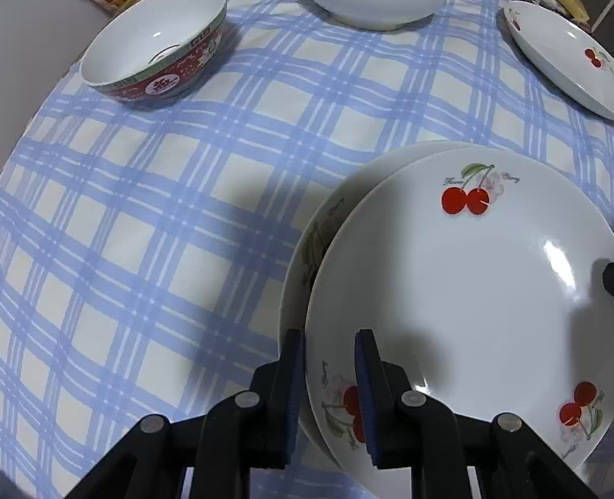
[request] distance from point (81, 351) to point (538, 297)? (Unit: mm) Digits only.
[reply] 264
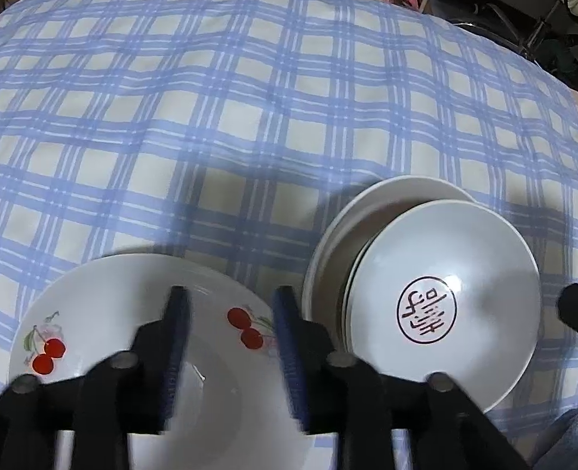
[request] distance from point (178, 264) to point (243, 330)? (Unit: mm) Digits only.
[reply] 54
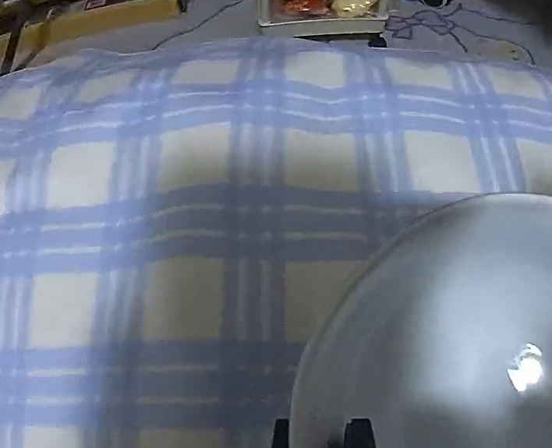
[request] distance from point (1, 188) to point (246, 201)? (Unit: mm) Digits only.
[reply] 113
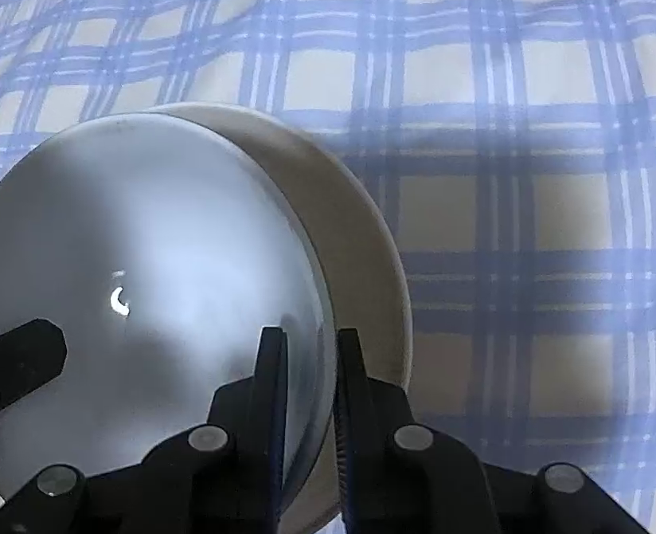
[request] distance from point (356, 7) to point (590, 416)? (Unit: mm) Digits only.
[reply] 193
